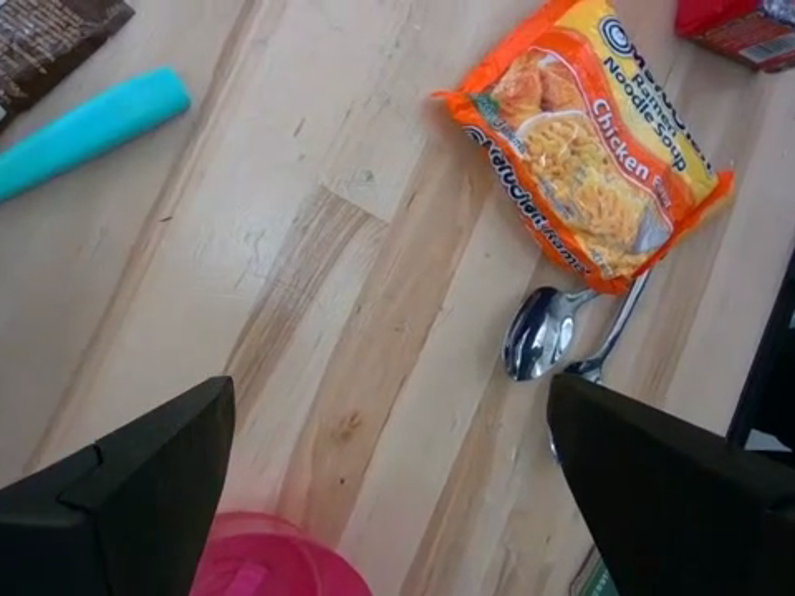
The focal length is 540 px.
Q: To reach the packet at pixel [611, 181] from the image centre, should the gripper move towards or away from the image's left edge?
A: Away from
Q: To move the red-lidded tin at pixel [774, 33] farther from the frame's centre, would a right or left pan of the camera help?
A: Left
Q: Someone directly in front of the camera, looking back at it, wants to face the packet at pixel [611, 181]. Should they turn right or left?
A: Left
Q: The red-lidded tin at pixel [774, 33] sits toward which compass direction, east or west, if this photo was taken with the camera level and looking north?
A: East
